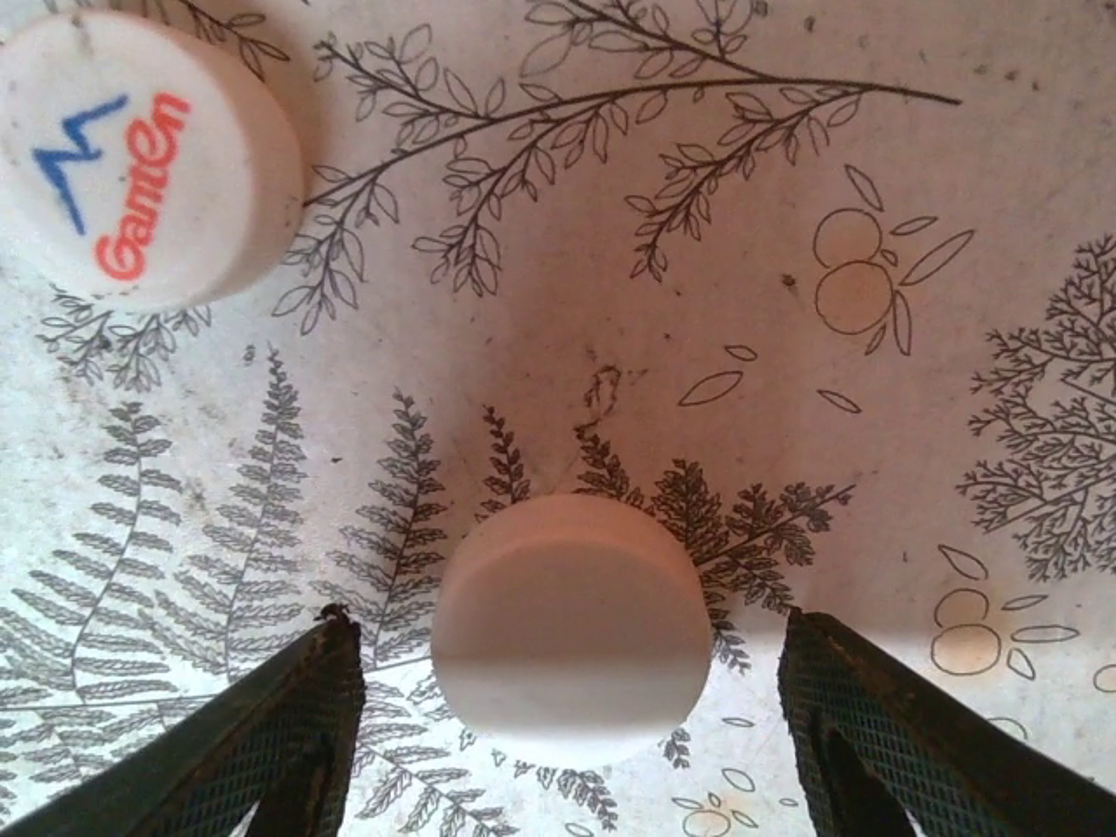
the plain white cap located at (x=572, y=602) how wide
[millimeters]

39 millimeters

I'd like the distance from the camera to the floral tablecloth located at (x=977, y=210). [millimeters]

86 millimeters

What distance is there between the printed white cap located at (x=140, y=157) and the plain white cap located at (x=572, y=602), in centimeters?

7 centimeters

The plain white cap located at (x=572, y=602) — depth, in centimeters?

9 centimeters

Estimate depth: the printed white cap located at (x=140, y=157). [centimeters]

7 centimeters

